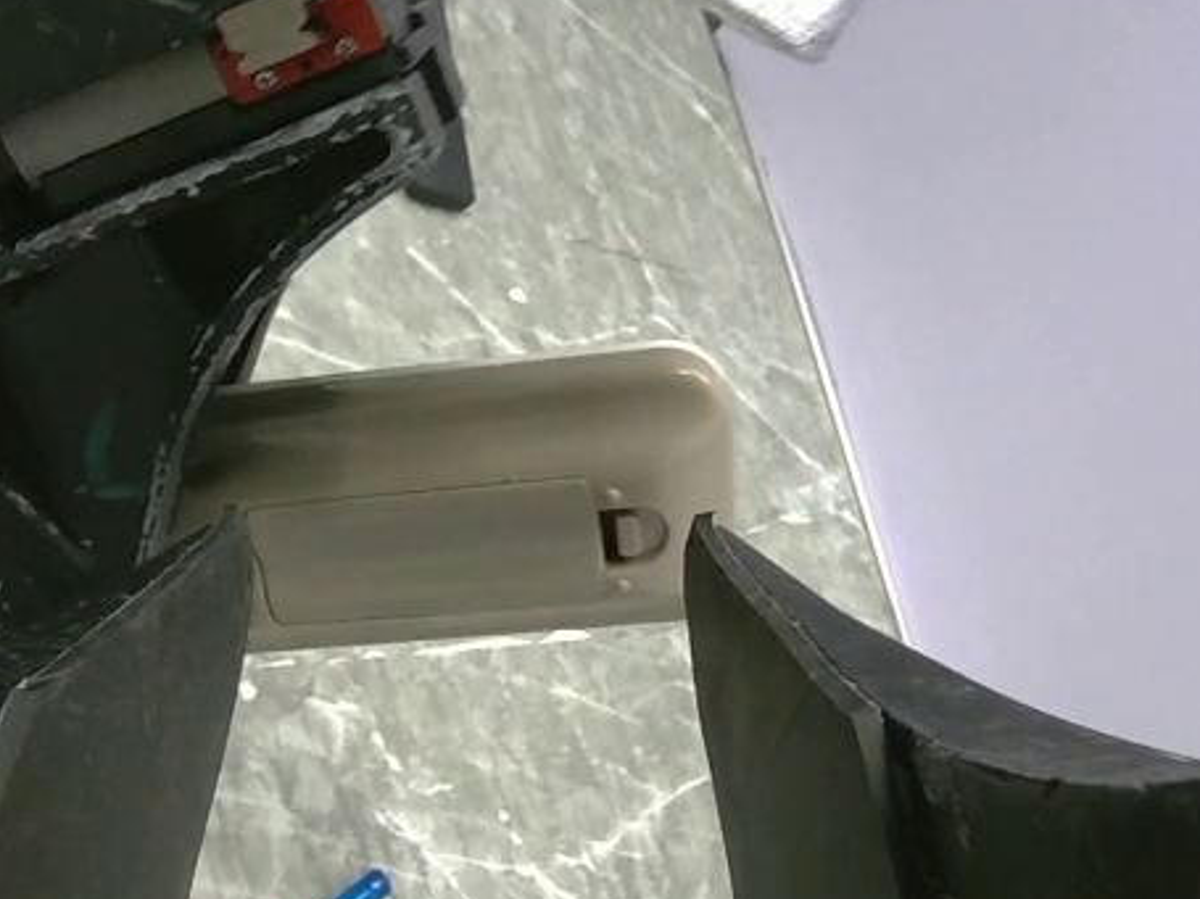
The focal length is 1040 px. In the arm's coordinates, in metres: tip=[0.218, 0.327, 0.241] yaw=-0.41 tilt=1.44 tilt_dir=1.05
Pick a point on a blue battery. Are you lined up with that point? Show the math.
Blue battery: at (370, 889)
Where the gripper would land if lowered straight down: (363, 604)
Gap right in the picture ≈ 0.127 m
Gap up in the picture ≈ -0.018 m
Picture right, in the arm's axes = (cos(yaw), sin(yaw)) = (cos(-0.41), sin(-0.41)) = (0.917, -0.399)
Picture up, in the arm's axes = (-sin(yaw), cos(yaw)) = (0.399, 0.917)
Move = gap right × picture right + gap up × picture up = 0.127 × (0.917, -0.399) + (-0.018) × (0.399, 0.917) = (0.109, -0.067) m
New position = tip + move = (0.218, 0.327) + (0.109, -0.067) = (0.327, 0.260) m
Distance to move = √(0.109² + (-0.067)²) = 0.128 m
Lined up (within 0.02 m)? 0.128 ≥ 0.02, so no
